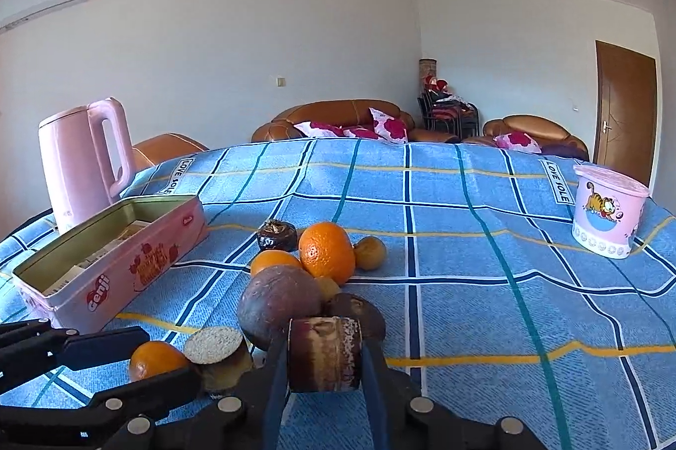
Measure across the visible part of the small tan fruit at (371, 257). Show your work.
Physical size ≈ 2.6 cm
Edge pixels: (368, 236), (373, 269)
Size in pixels = sqrt((373 - 368)^2 + (269 - 236)^2) = 33 px
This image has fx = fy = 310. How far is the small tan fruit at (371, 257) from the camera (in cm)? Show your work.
Distance = focal length * physical size / size in pixels = 310 * 2.6 / 33 = 24.4 cm
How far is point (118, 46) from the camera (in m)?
1.445
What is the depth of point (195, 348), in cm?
13.9
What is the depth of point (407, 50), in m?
3.378
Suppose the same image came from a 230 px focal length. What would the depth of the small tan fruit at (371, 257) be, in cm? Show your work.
Distance = focal length * physical size / size in pixels = 230 * 2.6 / 33 = 18.1 cm
